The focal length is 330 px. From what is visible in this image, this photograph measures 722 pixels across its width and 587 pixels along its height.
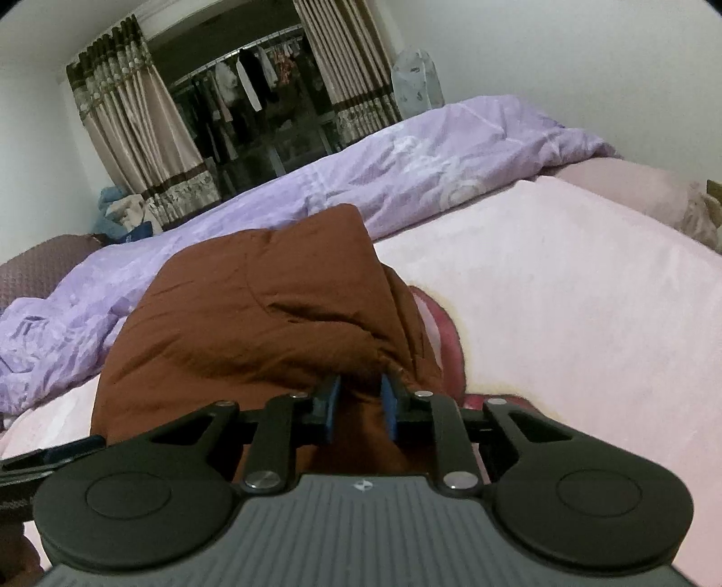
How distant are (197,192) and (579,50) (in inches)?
98.72

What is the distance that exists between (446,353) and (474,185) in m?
0.32

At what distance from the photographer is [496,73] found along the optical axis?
1328 millimetres

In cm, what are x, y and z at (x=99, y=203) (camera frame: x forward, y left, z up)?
(214.3, 226.5, 83.2)

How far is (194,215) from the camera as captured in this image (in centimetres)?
225.2

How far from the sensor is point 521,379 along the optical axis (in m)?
0.20

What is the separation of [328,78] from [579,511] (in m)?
2.70

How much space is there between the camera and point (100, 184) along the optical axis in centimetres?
219.0

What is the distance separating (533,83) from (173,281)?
5.190ft

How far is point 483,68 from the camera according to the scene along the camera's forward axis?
4.622 feet

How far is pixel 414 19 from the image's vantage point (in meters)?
1.68

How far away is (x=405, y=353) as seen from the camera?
0.507ft

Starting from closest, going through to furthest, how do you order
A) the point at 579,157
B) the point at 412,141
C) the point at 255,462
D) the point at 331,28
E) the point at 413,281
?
the point at 255,462 < the point at 413,281 < the point at 579,157 < the point at 412,141 < the point at 331,28

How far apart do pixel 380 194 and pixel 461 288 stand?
249 millimetres

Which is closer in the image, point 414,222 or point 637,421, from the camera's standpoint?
point 637,421

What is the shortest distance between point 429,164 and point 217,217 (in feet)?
1.67

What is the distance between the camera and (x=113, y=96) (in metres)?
1.77

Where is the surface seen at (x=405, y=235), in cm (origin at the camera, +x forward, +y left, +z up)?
(46.3, -6.1, 9.1)

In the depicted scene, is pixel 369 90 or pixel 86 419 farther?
pixel 369 90

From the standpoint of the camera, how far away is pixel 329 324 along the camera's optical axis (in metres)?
0.16

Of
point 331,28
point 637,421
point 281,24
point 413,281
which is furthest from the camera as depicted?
point 281,24

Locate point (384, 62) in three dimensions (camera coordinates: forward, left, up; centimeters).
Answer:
(209.6, -16.9, 182.6)
